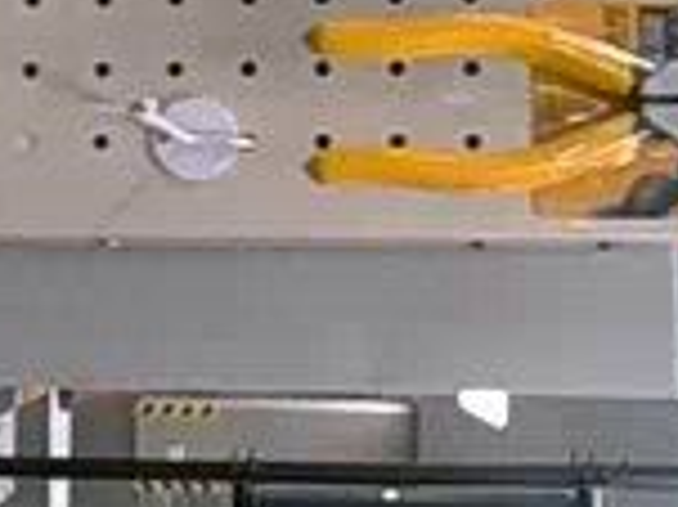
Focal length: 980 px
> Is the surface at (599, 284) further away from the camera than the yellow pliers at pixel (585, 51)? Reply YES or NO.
YES
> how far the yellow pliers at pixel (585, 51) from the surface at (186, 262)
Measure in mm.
As the crow flies, the yellow pliers at pixel (585, 51) to the surface at (186, 262) is 185 millimeters.
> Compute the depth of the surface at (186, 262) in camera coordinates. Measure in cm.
The surface at (186, 262) has a depth from the camera of 40.7 centimeters.
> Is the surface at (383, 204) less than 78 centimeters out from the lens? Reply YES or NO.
YES
